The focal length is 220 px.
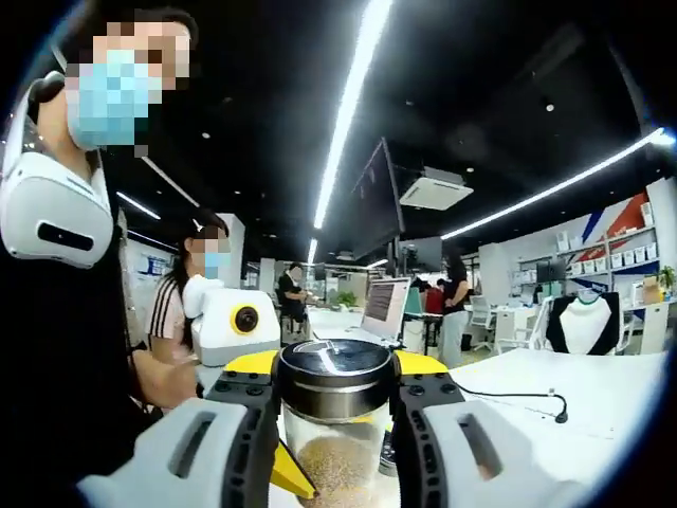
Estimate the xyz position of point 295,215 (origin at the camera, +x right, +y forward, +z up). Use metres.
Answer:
(-0.911, 5.051, 0.878)

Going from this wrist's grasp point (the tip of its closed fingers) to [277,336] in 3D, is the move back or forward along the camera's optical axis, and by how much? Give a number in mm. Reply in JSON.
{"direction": "forward", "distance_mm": 64}

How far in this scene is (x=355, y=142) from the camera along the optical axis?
8.910 feet

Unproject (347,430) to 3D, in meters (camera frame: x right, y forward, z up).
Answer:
(0.005, 0.075, -0.078)

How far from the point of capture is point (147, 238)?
14.413ft

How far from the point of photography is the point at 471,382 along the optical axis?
21.55 inches

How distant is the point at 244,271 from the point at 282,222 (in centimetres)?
181.7

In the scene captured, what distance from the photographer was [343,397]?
7.7cm

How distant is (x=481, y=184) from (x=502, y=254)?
271.7 cm

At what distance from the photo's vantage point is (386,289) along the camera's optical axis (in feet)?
3.079

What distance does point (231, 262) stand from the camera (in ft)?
16.143

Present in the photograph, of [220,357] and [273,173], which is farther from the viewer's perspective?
[273,173]

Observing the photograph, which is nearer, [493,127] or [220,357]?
[220,357]

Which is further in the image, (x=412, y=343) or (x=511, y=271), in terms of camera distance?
(x=511, y=271)

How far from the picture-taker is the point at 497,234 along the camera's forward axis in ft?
15.977

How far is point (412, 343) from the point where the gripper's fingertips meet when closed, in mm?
2130

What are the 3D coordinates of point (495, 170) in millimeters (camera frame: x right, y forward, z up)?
(2570, 2708, 1320)

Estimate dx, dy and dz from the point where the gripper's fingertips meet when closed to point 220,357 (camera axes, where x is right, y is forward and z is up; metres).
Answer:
(-0.103, 0.021, -0.028)

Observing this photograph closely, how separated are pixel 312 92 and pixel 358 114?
616 millimetres

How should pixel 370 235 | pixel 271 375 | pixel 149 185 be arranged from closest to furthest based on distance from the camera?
pixel 271 375, pixel 370 235, pixel 149 185

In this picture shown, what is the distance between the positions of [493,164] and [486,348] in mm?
3071

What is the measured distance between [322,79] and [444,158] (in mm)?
2027

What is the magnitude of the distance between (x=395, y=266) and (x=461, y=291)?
1.379 meters

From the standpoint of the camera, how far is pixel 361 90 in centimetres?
147.1

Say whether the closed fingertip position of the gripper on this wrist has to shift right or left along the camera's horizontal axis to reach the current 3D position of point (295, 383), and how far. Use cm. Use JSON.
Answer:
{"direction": "left", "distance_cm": 2.8}

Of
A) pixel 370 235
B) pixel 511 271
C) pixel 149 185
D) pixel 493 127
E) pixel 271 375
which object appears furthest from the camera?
pixel 511 271

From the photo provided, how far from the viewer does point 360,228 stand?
1.049 meters
